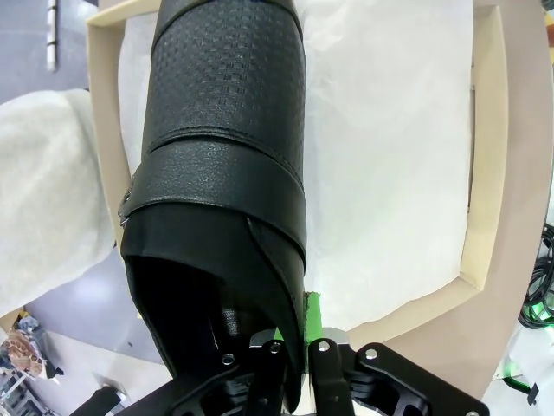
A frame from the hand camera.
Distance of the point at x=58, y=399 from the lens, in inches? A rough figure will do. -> Close to 124 in.
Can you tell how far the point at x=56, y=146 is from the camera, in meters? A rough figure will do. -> The depth is 0.35 m.
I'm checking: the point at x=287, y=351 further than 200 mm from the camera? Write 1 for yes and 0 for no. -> 0
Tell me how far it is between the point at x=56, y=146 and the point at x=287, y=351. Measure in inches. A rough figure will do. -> Around 16 in.
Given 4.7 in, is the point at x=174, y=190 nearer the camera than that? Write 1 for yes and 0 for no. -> 1
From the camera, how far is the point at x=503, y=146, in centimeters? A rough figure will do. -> 25 cm, roughly.
